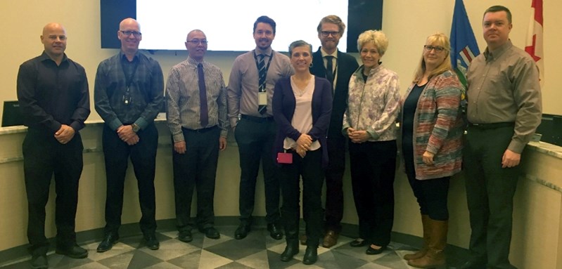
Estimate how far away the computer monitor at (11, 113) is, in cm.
310.9
